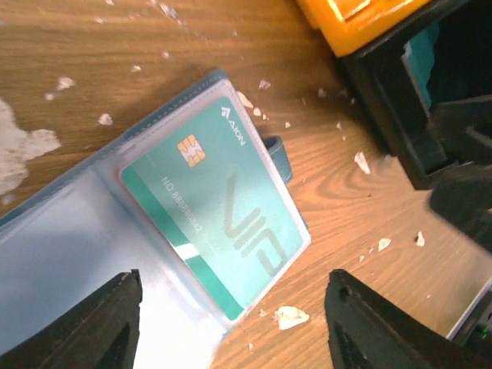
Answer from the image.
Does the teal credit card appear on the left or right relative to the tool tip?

Left

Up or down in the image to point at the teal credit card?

Up

